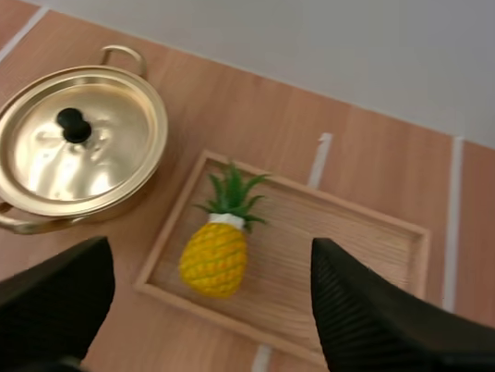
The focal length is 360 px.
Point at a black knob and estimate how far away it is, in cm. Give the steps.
Pixel: (77, 128)
Opposite edges: (65, 108), (82, 142)
Size in pixels = √((82 - 65)² + (142 - 108)²) = 38 px
Physical size ≈ 3.4 cm
Depth = focal length × physical size / size in pixels = 360 × 3.4 / 38 = 32.2 cm
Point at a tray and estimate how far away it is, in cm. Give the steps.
Pixel: (270, 310)
Opposite edges: (260, 342), (314, 191)
Size in pixels = √((314 - 260)² + (342 - 191)²) = 160 px
Physical size ≈ 15.7 cm
Depth = focal length × physical size / size in pixels = 360 × 15.7 / 160 = 35.3 cm
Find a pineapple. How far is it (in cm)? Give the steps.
Pixel: (211, 266)
Opposite edges: (202, 294), (242, 180)
Size in pixels = √((242 - 202)² + (294 - 180)²) = 121 px
Physical size ≈ 10.9 cm
Depth = focal length × physical size / size in pixels = 360 × 10.9 / 121 = 32.4 cm
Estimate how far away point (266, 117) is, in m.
0.460
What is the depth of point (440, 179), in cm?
43.0
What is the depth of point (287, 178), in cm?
42.0
